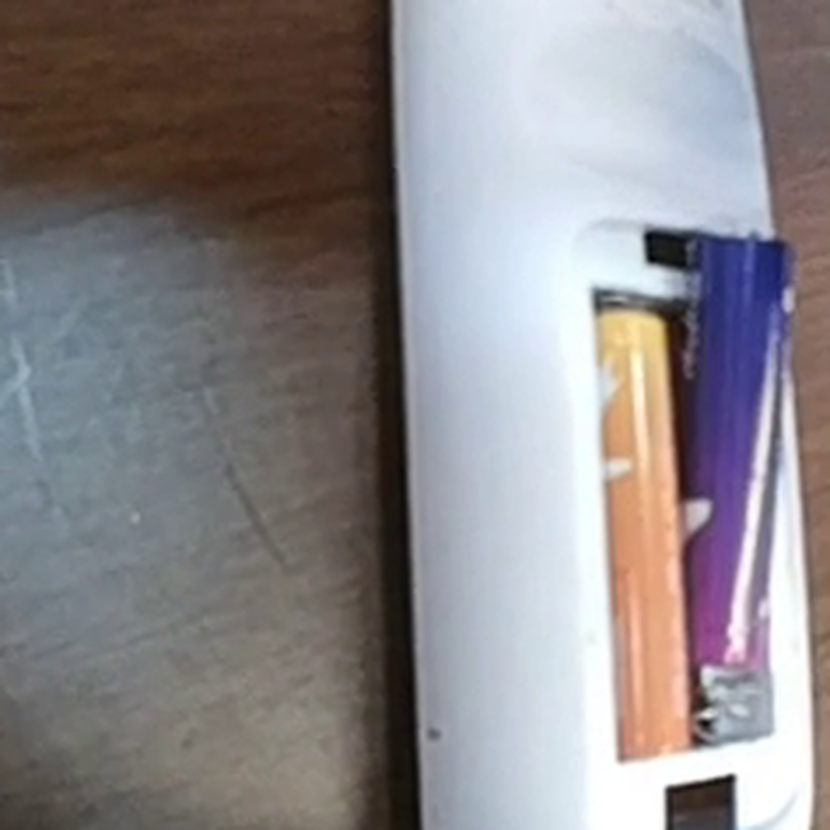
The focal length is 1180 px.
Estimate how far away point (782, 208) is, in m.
0.156
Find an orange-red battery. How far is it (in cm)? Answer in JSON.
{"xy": [632, 337], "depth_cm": 11.2}
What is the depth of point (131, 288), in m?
0.110
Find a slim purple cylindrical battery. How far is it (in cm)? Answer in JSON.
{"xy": [740, 313], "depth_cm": 11.5}
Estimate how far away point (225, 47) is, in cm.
11.8
